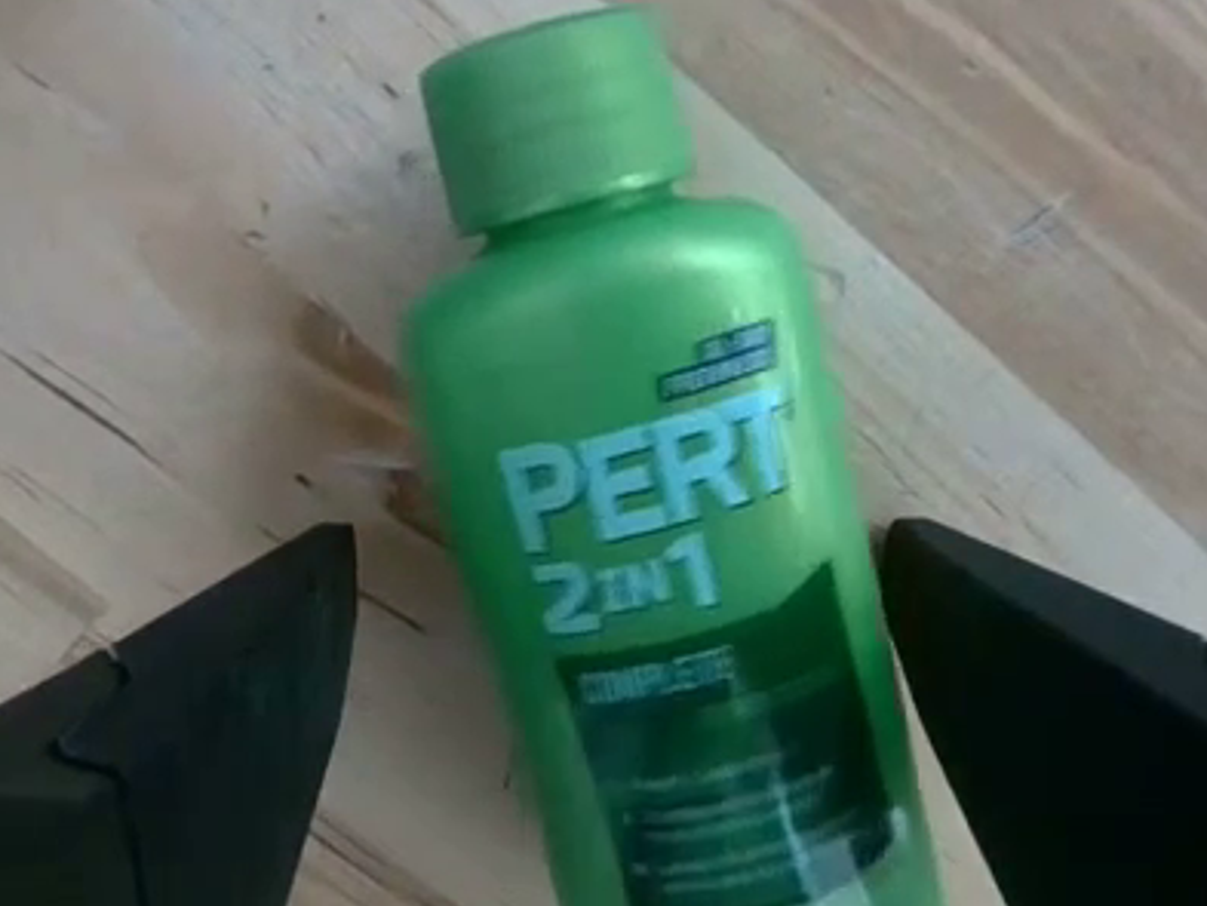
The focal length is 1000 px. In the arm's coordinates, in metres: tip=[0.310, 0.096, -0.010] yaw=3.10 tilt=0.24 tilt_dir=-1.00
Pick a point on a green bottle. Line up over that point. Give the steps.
Green bottle: at (634, 569)
Where the gripper would land: (640, 555)
Gap right in the picture: about 0.001 m
Gap up in the picture: about 0.007 m
Picture right, in the arm's axes = (cos(yaw), sin(yaw)) = (cos(3.10), sin(3.10)) = (-0.999, 0.042)
Picture up, in the arm's axes = (-sin(yaw), cos(yaw)) = (-0.042, -0.999)
Move = gap right * picture right + gap up * picture up = 0.001 * (-0.999, 0.042) + 0.007 * (-0.042, -0.999) = (-0.001, -0.007) m
Goal = tip + move = (0.310, 0.096) + (-0.001, -0.007) = (0.309, 0.089) m
Distance to move = sqrt((-0.001)^2 + (-0.007)^2) = 0.007 m
Lined up already (within 0.02 m)? 0.007 < 0.02, so yes
